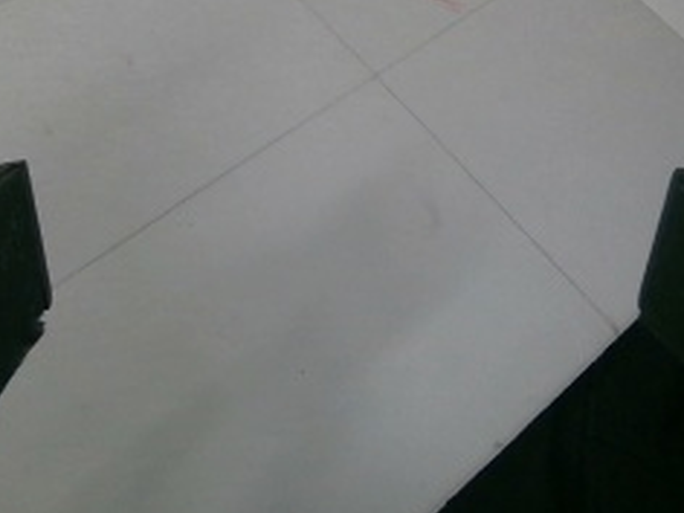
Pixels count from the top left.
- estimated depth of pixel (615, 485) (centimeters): 17.1
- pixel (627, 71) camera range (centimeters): 22.1
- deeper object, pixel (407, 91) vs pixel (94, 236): pixel (407, 91)
